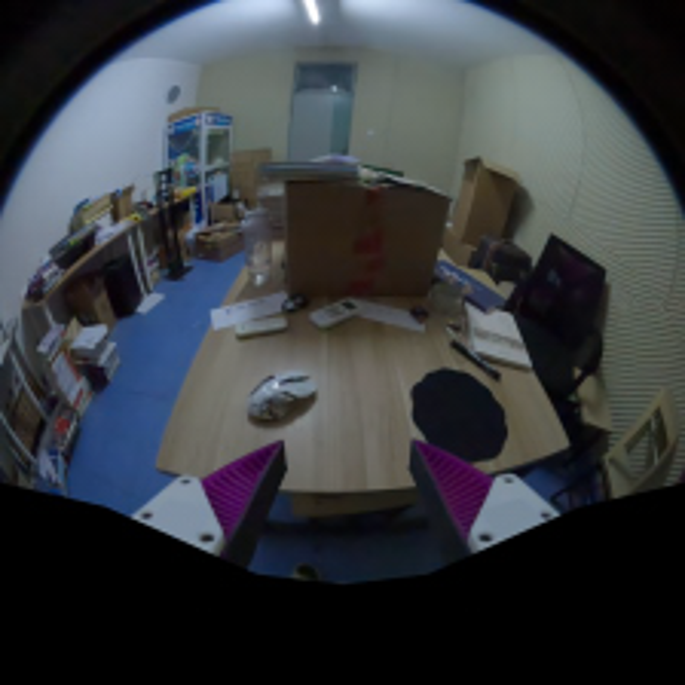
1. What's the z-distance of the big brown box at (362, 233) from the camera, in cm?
Somewhere near 61.3 cm.
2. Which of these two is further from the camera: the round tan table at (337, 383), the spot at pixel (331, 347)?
Probably the spot at pixel (331, 347).
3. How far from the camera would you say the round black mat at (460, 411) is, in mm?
The depth is 457 mm.
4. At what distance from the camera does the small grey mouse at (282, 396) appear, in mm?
Depth: 418 mm.
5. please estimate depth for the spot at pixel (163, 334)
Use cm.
About 163.1 cm from the camera.
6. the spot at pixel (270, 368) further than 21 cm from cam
yes
